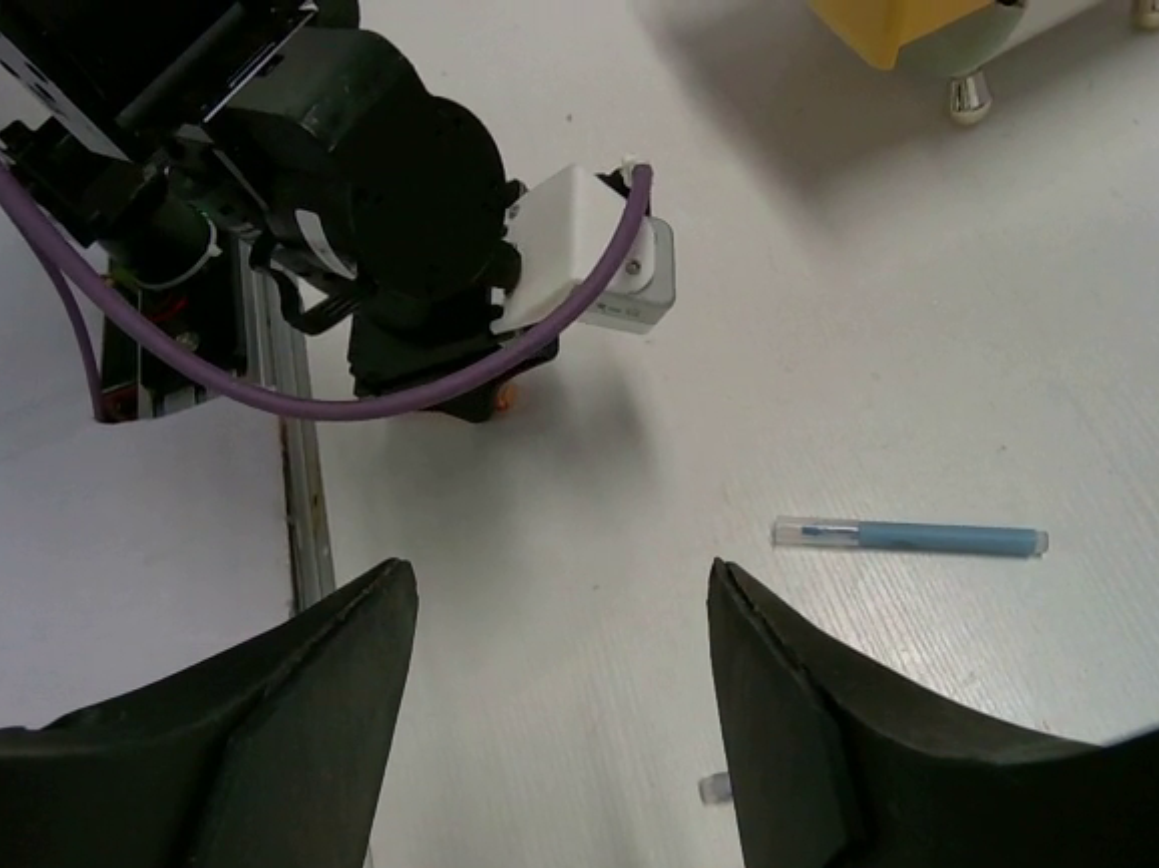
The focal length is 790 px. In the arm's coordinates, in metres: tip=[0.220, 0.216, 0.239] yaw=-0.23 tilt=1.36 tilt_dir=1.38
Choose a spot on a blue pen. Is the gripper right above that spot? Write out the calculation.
Blue pen: at (805, 532)
Spot straight below the gripper: (676, 758)
Offset right in the picture ≈ 0.066 m
Offset up in the picture ≈ 0.101 m
Picture right, in the arm's axes = (cos(yaw), sin(yaw)) = (cos(-0.23), sin(-0.23)) = (0.974, -0.228)
Picture up, in the arm's axes = (-sin(yaw), cos(yaw)) = (0.228, 0.974)
Move = offset right × picture right + offset up × picture up = 0.066 × (0.974, -0.228) + 0.101 × (0.228, 0.974) = (0.087, 0.083) m
Target = tip + move = (0.220, 0.216) + (0.087, 0.083) = (0.307, 0.299) m
Length of the move = √(0.087² + 0.083²) = 0.120 m
Lined up (within 0.02 m)? 0.120 ≥ 0.02, so no
